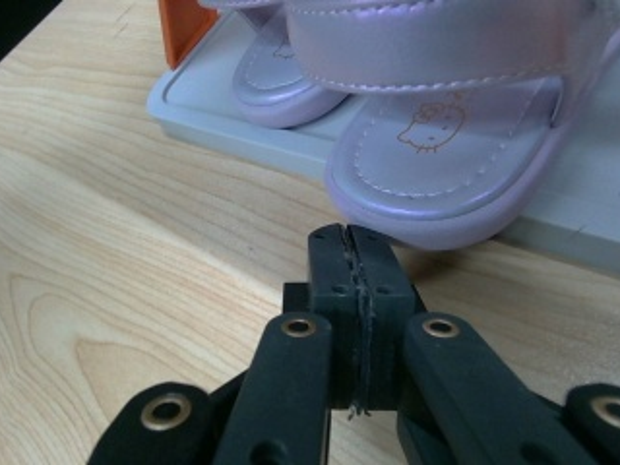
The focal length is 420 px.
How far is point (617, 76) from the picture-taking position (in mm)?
115

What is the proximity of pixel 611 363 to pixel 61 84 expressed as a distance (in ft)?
1.140

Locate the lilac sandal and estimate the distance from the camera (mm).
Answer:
(438,165), 101 mm

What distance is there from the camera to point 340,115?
14.8cm

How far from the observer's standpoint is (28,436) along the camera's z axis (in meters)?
0.144

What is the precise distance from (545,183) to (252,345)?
0.092 meters

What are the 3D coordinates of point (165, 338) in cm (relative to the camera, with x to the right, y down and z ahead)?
(-4.9, 3.6, 14.1)

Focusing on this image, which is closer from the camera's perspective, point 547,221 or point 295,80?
point 547,221

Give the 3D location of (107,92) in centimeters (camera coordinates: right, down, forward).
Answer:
(-12.6, -8.8, 26.0)

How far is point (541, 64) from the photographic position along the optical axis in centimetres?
7.3

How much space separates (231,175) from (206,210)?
18 mm

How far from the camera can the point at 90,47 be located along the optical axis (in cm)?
31.2

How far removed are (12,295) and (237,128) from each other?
13.1 centimetres

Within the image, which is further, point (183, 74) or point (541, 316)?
point (183, 74)

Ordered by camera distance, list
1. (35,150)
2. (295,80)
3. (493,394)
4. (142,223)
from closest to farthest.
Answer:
(493,394) < (295,80) < (142,223) < (35,150)

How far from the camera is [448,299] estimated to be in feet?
0.361

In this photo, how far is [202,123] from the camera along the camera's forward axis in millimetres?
178

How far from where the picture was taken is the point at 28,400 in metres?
0.153
